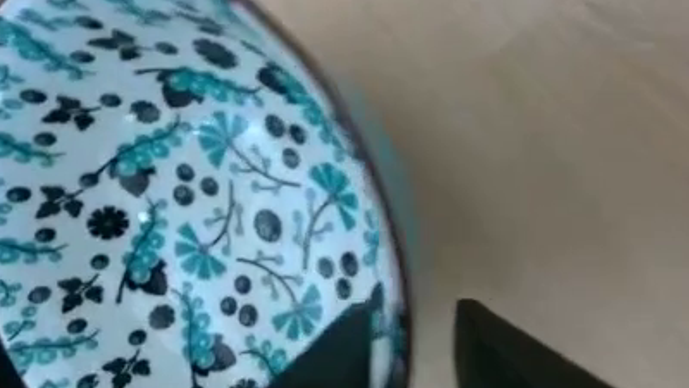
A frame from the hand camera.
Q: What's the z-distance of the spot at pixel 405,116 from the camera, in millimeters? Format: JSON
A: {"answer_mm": 133}
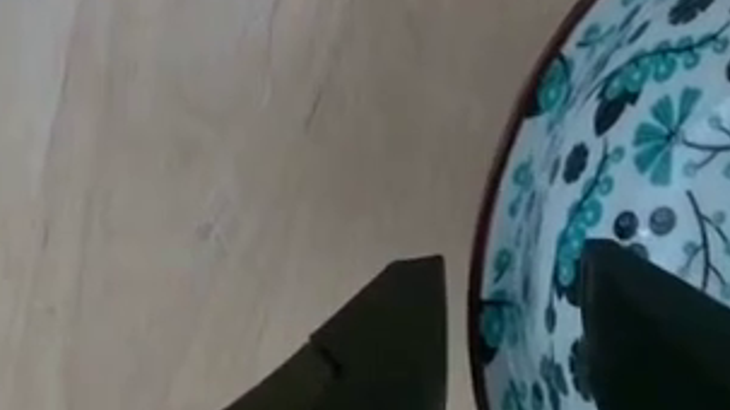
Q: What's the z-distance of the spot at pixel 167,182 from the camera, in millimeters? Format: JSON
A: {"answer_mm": 154}
